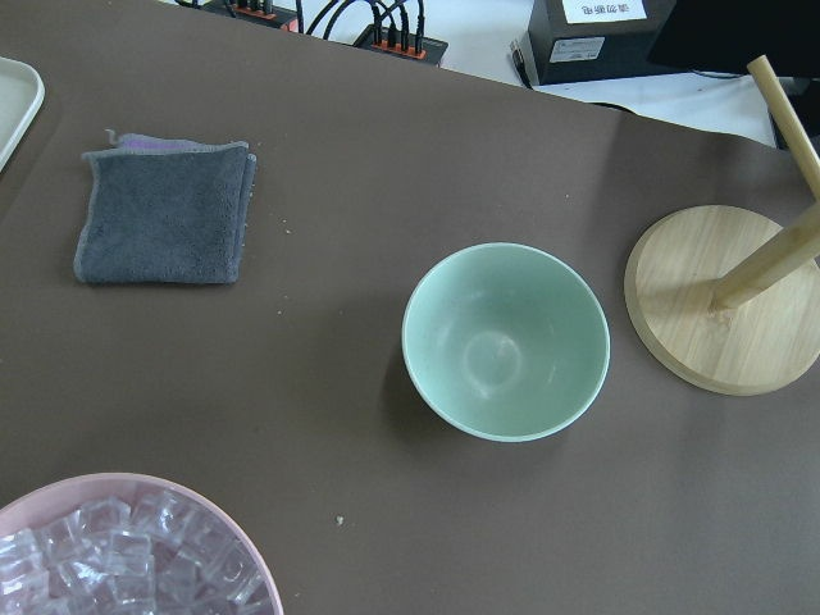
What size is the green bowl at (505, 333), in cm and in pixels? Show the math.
Actual size ~ 13.3 cm
Edges: (402, 342), (609, 342)
Size in the image = 609 - 402 = 207 px
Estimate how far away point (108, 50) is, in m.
0.54
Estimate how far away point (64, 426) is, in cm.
42.4
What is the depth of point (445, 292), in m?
0.41
